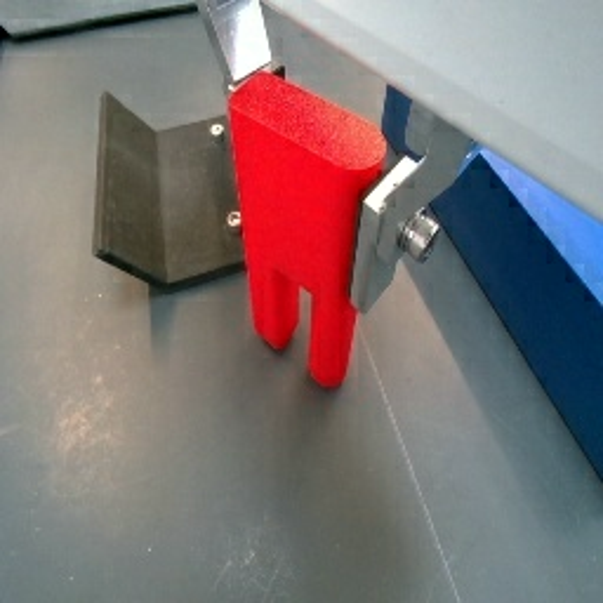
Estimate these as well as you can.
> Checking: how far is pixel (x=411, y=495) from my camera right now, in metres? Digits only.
0.163
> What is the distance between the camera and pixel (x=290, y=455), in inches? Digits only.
6.8
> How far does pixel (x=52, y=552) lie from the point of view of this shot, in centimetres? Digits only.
15.7
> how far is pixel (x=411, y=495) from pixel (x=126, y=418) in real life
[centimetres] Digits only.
14.0
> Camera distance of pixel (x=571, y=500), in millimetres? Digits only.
161
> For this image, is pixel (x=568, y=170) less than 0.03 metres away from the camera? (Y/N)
N
